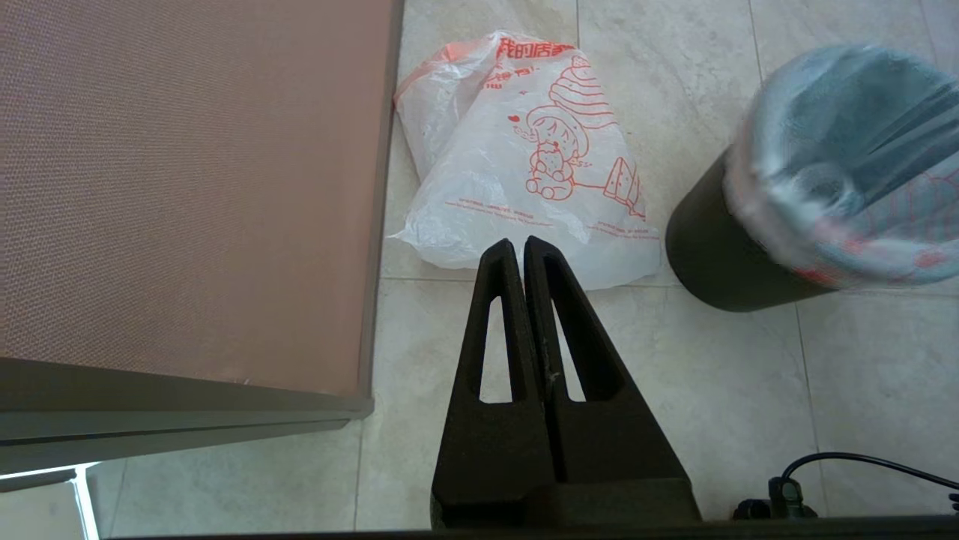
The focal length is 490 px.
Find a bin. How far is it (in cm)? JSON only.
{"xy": [719, 256], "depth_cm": 59.1}
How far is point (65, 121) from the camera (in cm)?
18.1
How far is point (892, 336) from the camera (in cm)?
69.9
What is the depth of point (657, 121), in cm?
81.7
